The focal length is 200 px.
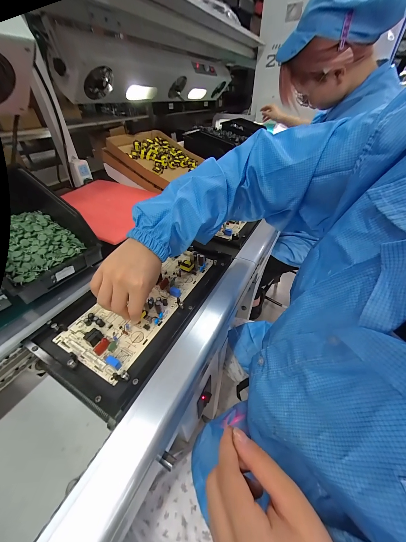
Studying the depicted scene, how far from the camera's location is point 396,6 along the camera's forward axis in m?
0.45

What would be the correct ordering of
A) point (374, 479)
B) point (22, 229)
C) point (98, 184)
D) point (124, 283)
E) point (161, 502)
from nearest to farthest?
point (374, 479), point (124, 283), point (161, 502), point (22, 229), point (98, 184)

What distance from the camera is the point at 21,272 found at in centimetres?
33.9

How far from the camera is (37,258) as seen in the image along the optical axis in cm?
36.1

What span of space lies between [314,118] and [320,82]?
0.43m

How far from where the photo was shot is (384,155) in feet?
0.63

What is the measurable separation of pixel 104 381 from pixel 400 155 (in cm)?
40.7

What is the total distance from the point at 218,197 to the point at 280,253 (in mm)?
610

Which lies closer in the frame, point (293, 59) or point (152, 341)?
point (152, 341)

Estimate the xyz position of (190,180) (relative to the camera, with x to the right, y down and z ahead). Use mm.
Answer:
(-17, -127, 281)

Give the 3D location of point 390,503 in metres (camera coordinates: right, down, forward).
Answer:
(0.118, 0.145, 0.125)

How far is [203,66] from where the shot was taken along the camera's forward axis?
1025mm

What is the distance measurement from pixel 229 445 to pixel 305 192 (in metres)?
0.30

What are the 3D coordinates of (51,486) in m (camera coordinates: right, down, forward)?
(-0.229, 0.325, 0.303)

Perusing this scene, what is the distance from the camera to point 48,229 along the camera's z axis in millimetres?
399

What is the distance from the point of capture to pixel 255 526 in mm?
131

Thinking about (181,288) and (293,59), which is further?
(293,59)

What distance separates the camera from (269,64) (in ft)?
3.95

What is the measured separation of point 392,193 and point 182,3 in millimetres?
894

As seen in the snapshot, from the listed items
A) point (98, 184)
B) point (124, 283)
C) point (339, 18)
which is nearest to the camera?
point (124, 283)

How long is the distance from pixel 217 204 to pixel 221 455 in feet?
0.95

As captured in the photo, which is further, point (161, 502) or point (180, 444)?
point (180, 444)

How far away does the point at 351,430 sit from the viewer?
15.5cm
